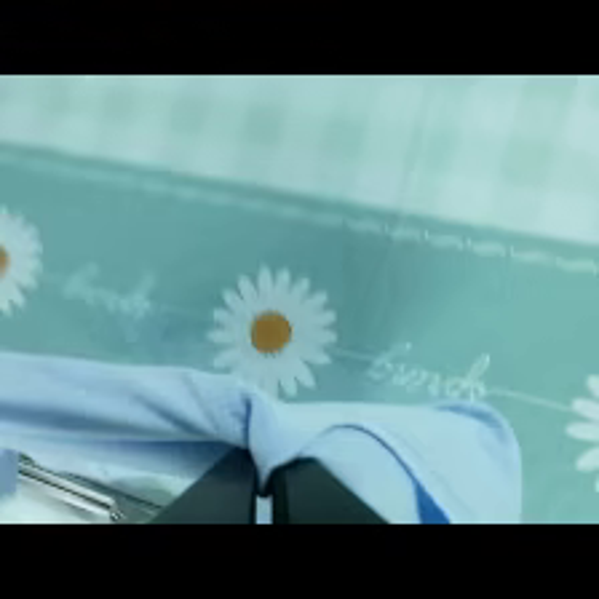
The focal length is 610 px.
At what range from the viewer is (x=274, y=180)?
545mm

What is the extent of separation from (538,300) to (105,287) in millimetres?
378

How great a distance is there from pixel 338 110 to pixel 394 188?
0.090 m

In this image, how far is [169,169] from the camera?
1.862 feet

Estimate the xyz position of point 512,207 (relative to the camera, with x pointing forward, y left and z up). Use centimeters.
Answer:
(49.9, -20.5, 10.3)

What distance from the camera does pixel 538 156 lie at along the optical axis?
498mm

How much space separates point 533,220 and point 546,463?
0.193 meters

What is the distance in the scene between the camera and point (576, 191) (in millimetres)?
487

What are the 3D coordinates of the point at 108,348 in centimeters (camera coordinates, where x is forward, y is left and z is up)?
(57.7, 14.3, -1.4)

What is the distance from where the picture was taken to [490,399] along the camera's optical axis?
19.35 inches

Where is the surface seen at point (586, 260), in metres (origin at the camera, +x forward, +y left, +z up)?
(0.480, -0.255, 0.057)

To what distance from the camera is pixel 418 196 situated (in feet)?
1.691

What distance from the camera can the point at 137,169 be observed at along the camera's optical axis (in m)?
0.575

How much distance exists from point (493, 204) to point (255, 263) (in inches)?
8.02

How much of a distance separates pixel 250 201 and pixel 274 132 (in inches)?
2.74

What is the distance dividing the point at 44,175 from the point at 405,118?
1.125 feet

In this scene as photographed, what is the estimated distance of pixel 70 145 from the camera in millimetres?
593

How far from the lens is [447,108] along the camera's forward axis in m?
0.520
